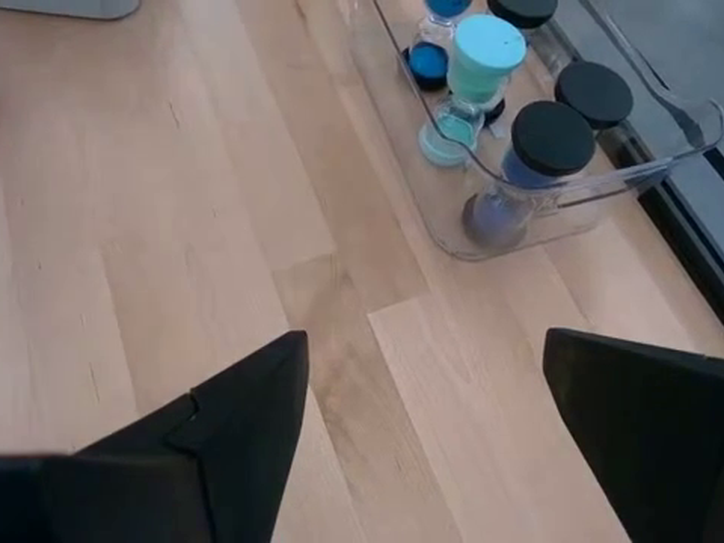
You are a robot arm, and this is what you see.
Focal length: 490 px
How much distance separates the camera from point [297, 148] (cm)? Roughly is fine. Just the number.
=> 36
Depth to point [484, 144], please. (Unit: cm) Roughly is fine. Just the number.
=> 38
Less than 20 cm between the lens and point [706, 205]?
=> No
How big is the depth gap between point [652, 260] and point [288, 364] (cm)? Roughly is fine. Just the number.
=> 26
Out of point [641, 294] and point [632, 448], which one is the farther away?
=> point [641, 294]
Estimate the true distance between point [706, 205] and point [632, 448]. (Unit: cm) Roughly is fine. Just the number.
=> 37
